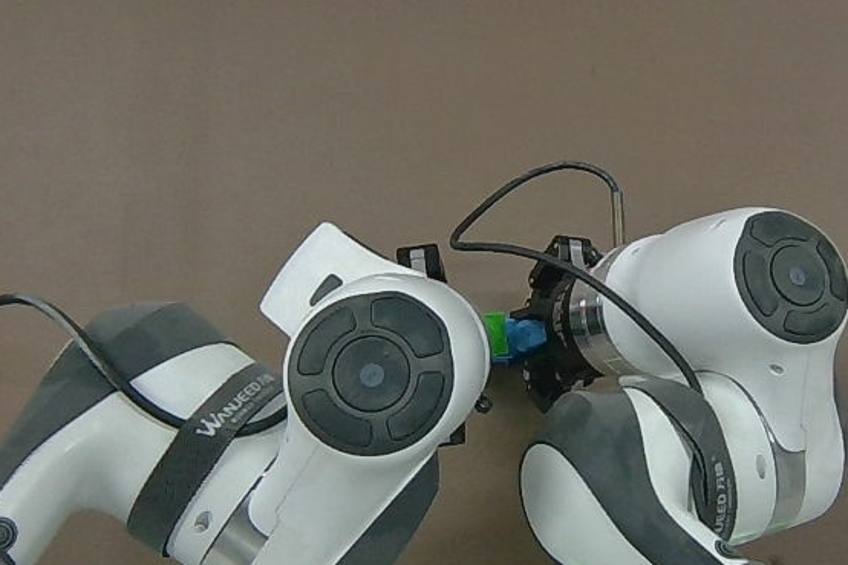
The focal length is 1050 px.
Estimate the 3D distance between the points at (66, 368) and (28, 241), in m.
0.459
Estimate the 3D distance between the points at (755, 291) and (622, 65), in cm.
42.1
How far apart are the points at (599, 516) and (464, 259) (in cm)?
40.6
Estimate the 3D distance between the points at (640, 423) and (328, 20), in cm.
53.3
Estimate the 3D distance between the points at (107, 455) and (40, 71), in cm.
55.2
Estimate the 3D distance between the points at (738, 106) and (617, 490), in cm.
47.5
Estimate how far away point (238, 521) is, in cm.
46.5
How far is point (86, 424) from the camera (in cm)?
45.5
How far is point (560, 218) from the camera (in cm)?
87.2
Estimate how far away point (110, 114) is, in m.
0.876
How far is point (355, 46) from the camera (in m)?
0.886
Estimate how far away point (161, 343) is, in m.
0.478
